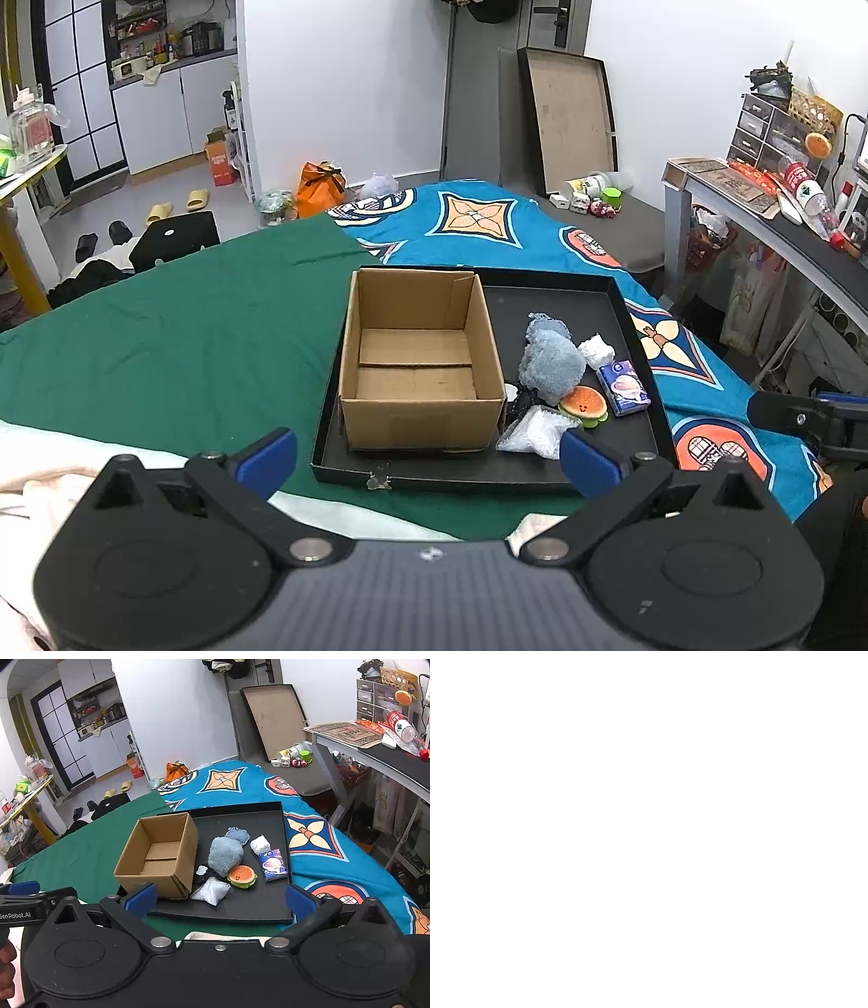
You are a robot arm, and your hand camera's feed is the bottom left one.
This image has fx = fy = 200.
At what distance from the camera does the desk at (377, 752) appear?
Somewhere near 12.6 inches.
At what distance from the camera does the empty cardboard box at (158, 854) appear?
Somewhere near 21.2 inches.
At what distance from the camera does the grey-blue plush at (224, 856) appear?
Somewhere near 16.4 inches.
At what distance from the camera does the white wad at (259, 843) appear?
Somewhere near 18.6 inches.
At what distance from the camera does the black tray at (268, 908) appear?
Somewhere near 15.0 inches.
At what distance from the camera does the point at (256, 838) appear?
Somewhere near 20.6 inches.
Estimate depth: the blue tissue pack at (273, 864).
I'd say 16.9 inches.
